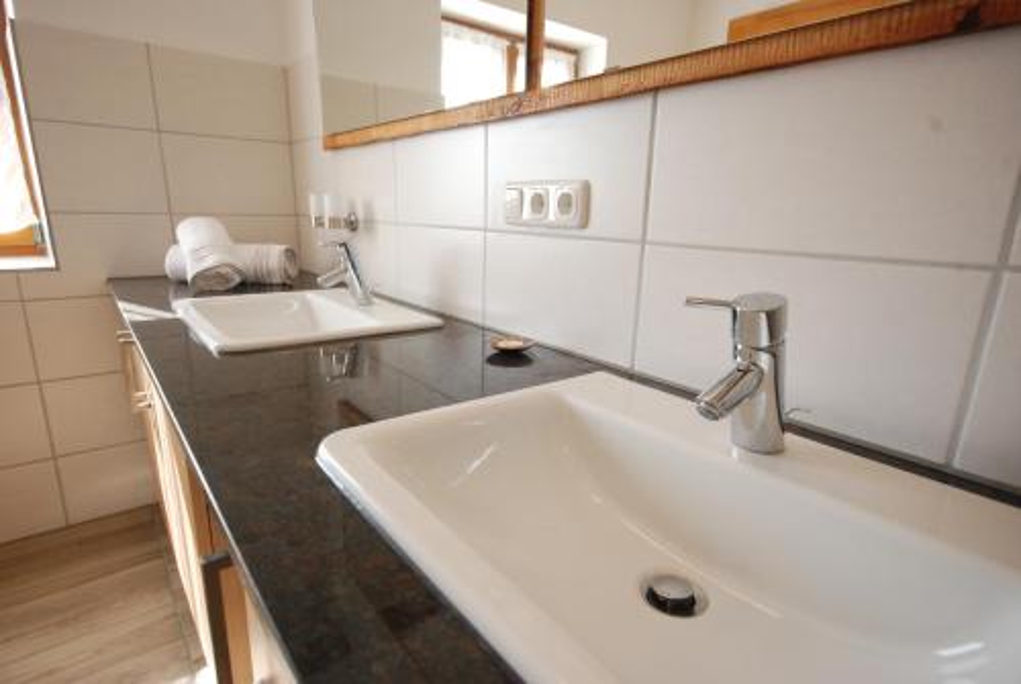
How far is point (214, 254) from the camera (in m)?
1.272
